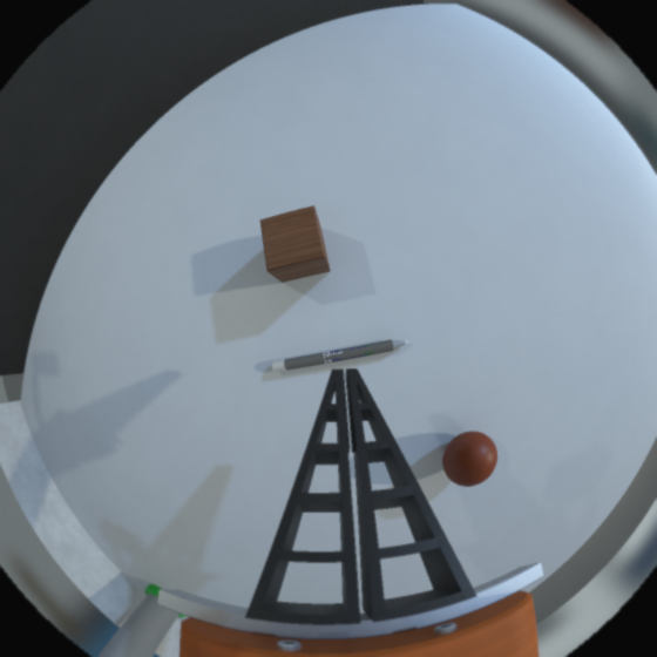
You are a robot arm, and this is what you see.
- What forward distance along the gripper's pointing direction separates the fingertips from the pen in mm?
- 49mm.
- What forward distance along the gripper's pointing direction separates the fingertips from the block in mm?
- 71mm.
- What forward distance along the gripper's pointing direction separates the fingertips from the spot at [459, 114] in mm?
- 194mm.
